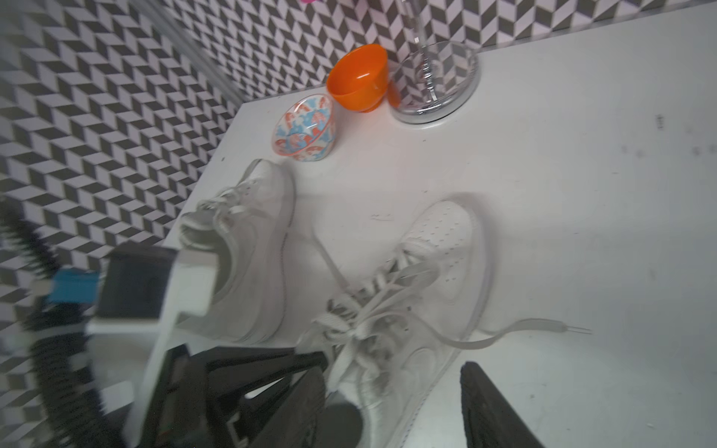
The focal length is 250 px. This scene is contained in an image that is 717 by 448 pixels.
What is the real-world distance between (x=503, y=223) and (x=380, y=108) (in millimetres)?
278

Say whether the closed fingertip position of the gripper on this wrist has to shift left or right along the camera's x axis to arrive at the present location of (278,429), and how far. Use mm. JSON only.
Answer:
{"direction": "left", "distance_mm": 24}

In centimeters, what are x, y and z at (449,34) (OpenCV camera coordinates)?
(12.3, -29.0, 39.6)

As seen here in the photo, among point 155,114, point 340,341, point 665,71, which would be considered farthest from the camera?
point 155,114

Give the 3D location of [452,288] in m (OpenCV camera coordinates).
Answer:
(0.074, 0.048, 0.230)

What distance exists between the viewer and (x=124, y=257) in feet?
0.408

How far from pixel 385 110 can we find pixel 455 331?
34.2 cm

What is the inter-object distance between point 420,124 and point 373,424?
0.353m

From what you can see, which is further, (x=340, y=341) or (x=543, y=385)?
(x=543, y=385)

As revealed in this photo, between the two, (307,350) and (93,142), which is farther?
(93,142)

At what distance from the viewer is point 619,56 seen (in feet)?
1.017

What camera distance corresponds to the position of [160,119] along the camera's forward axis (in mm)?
557

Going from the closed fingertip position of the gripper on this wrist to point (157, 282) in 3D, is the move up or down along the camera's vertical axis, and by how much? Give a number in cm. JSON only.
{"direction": "up", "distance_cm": 2.7}

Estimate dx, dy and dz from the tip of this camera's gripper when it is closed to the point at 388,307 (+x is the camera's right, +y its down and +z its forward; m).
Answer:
(0.013, 0.004, 0.098)

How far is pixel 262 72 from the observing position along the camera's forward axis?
57.3cm

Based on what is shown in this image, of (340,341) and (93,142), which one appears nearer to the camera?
(340,341)

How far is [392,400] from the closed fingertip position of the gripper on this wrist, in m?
0.115

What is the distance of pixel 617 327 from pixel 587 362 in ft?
0.121

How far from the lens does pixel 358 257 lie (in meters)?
0.320

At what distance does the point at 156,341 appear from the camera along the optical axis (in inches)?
5.07

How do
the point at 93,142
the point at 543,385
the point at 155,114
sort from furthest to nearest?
the point at 155,114 > the point at 93,142 > the point at 543,385

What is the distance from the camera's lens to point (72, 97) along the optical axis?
45.0cm

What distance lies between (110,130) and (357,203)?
53.7cm

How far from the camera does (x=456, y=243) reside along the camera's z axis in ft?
0.792

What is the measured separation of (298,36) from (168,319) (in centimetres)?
51.9

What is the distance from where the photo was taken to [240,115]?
630 millimetres

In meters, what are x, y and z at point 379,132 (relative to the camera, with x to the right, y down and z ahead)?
(0.015, -0.149, 0.405)
